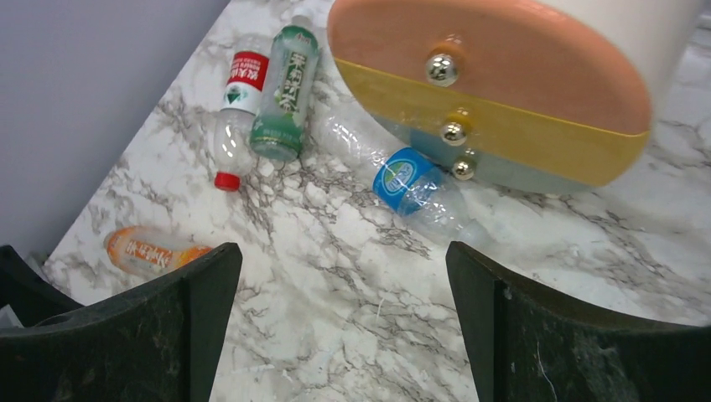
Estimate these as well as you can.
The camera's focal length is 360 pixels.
Q: Using the orange bottle at 149,253 as the origin, is the green bottle at 277,127 up or down along the image's vertical axis?
A: up
Q: Are my jaws positioned on the right of the blue label? True or false?
A: False
Q: Moving 30 centimetres along the pointing direction, do the gripper's fingertips overshoot the blue label? True or false?
A: True
Q: Is the gripper situated to the left of the orange bottle at 149,253? True or false?
A: False
Q: To end up at the green bottle at 277,127, should the blue label be nudged left or right?
A: left
Q: Ignoring left and right, is the blue label up or down from the orange bottle at 149,253 in the picture?
A: up
